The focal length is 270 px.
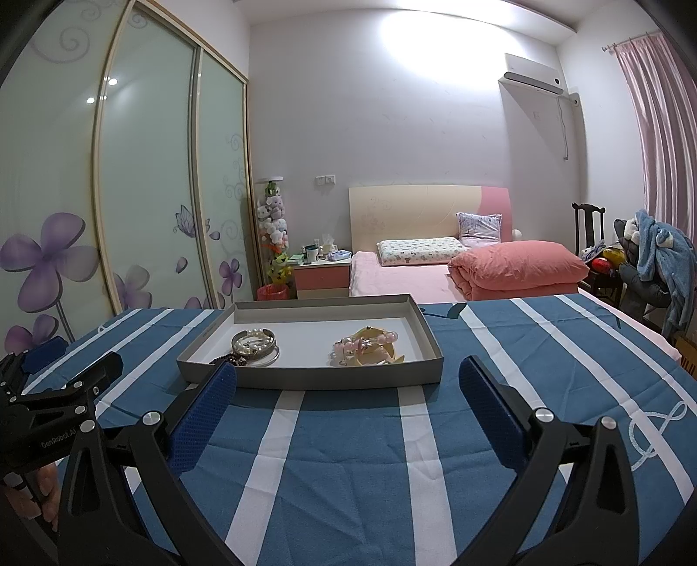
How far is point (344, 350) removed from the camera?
12.56 inches

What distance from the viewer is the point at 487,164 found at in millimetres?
2038

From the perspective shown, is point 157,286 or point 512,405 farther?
point 157,286

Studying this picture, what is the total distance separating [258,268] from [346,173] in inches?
45.73

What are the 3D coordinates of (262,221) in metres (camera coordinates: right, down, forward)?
(-0.713, -0.504, 2.113)

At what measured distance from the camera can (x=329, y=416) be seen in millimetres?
244

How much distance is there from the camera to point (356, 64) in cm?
184.6

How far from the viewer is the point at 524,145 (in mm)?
1940

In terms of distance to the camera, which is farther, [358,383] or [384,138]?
[384,138]

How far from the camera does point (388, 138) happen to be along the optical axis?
2048 mm

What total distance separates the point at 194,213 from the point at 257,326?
53.41 inches

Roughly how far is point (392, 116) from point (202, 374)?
7.771ft

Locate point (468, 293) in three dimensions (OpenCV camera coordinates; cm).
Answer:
(60.1, 5.4, 124.7)

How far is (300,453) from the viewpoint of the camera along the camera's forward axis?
7.79 inches

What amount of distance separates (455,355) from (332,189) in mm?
2097

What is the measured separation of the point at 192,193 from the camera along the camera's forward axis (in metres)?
1.391

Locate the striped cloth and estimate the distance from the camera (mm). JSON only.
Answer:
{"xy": [545, 348], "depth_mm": 297}

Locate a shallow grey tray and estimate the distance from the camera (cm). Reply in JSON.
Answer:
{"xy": [304, 378], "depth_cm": 27.4}

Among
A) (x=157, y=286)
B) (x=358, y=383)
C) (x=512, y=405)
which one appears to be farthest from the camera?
(x=157, y=286)

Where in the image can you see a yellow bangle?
[370,346]
